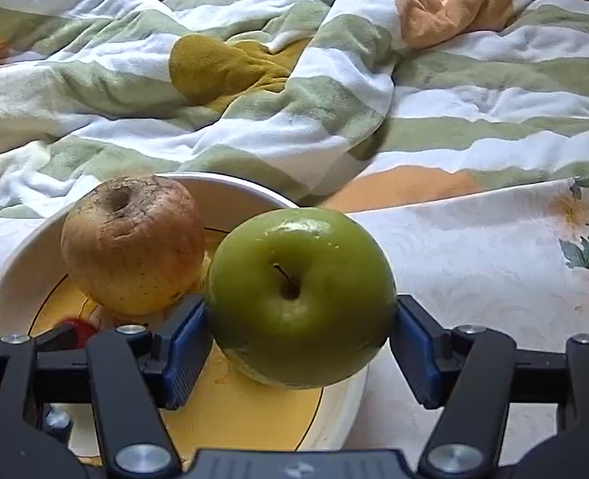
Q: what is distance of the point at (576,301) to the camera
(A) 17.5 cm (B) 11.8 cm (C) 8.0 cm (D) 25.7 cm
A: D
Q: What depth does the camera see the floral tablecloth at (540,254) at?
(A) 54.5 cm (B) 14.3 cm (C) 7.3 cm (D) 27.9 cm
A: D
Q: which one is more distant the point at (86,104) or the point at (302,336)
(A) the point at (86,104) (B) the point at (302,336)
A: A
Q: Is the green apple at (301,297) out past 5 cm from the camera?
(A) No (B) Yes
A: B
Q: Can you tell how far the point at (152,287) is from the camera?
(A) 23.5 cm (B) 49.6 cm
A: A
